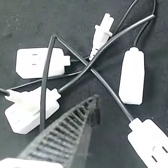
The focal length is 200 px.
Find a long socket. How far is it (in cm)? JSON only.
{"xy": [132, 76], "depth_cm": 18.7}
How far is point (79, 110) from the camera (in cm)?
11.2
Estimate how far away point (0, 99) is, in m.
0.24
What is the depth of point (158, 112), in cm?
19.7
